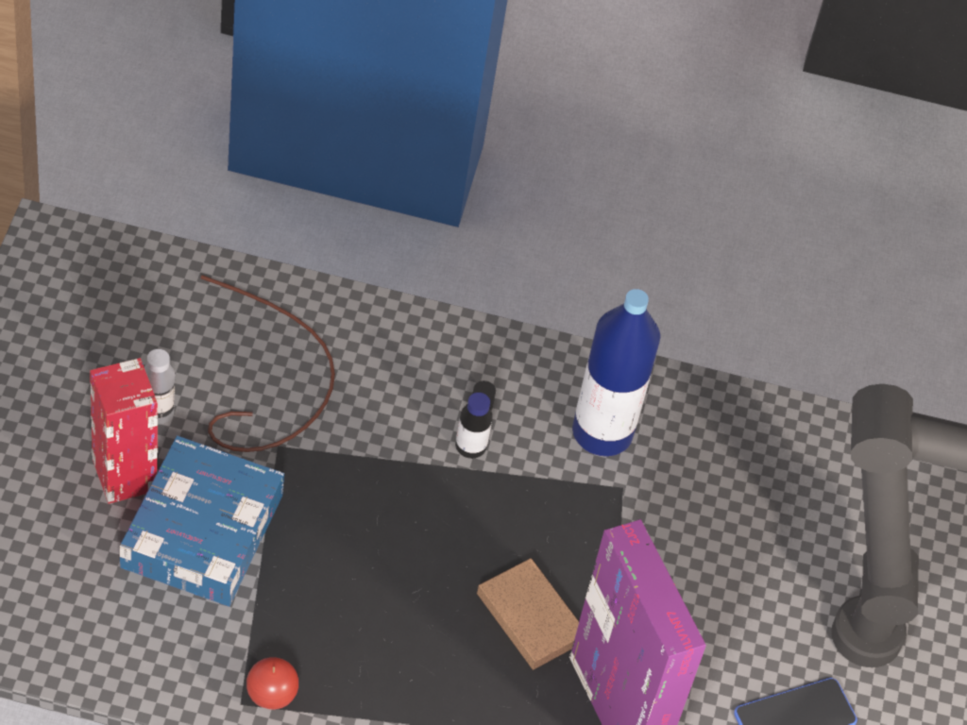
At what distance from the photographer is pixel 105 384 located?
334.3 centimetres

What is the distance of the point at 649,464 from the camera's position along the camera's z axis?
11.880 feet

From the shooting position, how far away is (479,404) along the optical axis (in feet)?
11.54

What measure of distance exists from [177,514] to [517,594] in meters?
0.47

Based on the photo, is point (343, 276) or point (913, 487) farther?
point (343, 276)

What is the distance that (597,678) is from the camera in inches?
131.47

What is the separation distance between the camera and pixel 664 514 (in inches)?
140.72

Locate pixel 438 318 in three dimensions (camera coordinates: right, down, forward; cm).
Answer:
(-6.5, -6.4, 373.1)

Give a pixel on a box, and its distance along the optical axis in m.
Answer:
(201, 520), 3.419 m

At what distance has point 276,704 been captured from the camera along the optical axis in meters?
3.30

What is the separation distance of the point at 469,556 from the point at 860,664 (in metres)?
0.55

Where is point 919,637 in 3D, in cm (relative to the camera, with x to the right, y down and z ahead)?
(59.3, 37.5, 350.2)

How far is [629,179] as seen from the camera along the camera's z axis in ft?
16.57

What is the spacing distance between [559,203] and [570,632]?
5.614ft

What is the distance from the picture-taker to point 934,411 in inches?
188.92

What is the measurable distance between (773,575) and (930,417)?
501mm

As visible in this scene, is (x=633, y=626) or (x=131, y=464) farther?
(x=131, y=464)

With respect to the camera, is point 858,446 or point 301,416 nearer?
point 858,446
